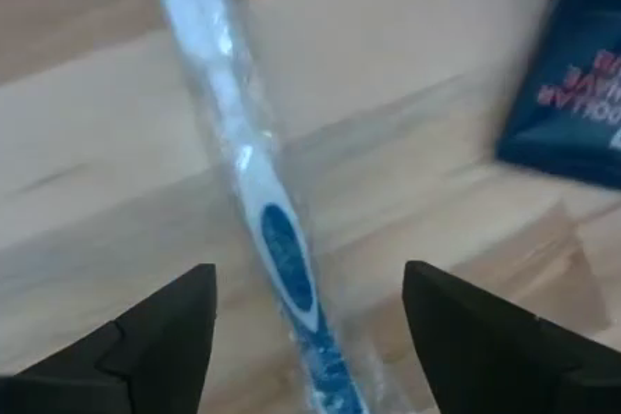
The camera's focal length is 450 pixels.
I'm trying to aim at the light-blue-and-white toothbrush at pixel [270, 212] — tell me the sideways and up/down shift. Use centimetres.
1.1 centimetres left; 0.5 centimetres up
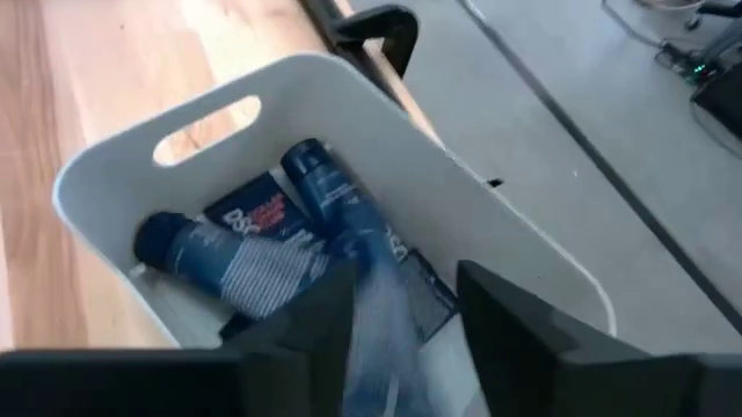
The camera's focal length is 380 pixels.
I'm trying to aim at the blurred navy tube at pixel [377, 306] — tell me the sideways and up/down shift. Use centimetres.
0.8 centimetres left; 5.1 centimetres down
